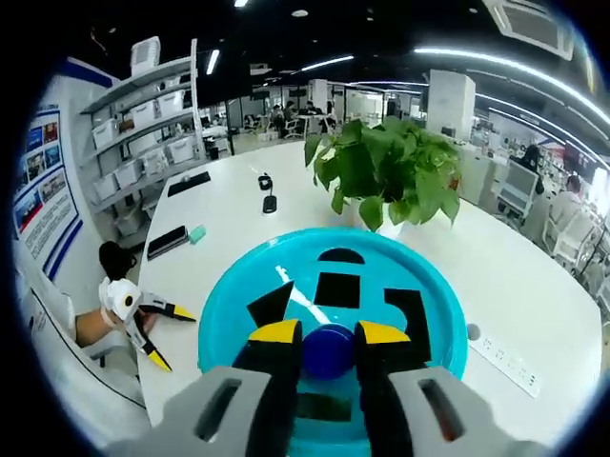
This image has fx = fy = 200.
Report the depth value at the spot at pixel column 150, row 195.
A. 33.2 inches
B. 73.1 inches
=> B
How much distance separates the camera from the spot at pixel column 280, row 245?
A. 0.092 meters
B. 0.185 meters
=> B
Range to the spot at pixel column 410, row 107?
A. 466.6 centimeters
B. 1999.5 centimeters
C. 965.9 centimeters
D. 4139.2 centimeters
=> A
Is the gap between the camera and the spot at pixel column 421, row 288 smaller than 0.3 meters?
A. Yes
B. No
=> A
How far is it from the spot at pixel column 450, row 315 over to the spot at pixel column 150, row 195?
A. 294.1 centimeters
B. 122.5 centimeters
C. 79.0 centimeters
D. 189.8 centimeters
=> A
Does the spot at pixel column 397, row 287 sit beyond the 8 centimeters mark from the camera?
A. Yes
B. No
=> A
